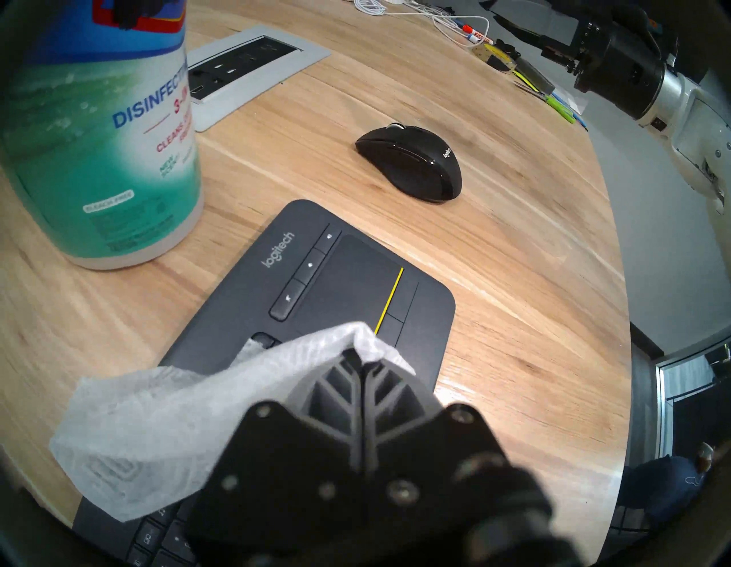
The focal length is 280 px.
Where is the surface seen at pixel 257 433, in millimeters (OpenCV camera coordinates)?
(-27, 39, 68)

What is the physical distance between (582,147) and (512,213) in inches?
16.98

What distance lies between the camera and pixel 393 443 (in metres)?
0.067

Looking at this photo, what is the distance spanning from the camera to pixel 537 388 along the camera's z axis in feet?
0.670

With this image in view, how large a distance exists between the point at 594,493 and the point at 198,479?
292mm

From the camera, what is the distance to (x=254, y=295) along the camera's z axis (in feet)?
0.488

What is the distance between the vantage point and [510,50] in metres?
0.599

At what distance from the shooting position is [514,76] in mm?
590

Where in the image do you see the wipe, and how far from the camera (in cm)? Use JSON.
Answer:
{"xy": [158, 416], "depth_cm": 10.9}

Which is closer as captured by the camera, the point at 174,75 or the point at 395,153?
the point at 174,75

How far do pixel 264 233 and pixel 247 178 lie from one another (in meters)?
0.070

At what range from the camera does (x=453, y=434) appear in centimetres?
6.8

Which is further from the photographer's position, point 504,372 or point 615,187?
point 615,187

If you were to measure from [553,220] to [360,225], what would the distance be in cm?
26.2

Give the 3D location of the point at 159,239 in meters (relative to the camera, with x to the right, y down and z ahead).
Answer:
(-0.116, -0.024, 0.146)

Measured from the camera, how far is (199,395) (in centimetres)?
11.6

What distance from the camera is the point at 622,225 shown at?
3.396ft

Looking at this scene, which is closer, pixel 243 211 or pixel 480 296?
pixel 243 211
